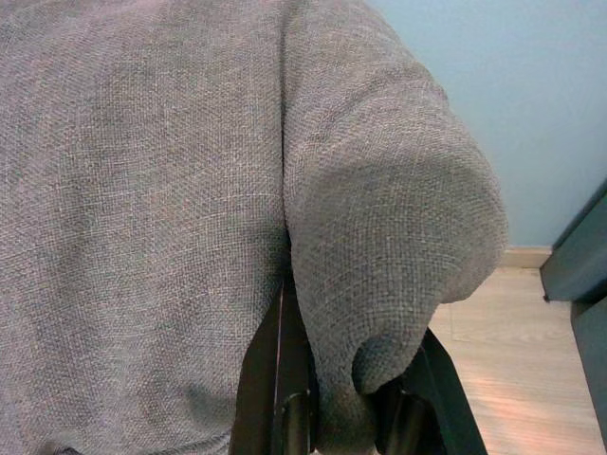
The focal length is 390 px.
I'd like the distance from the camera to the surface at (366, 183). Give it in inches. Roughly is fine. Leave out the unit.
3
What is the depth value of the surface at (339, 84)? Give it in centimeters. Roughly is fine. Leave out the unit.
10
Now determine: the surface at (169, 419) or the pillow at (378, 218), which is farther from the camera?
surface at (169, 419)
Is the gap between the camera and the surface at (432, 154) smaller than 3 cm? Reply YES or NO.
NO.
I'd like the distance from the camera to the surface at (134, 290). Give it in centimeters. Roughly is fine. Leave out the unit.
10
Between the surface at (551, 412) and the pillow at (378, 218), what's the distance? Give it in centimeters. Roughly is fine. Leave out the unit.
83
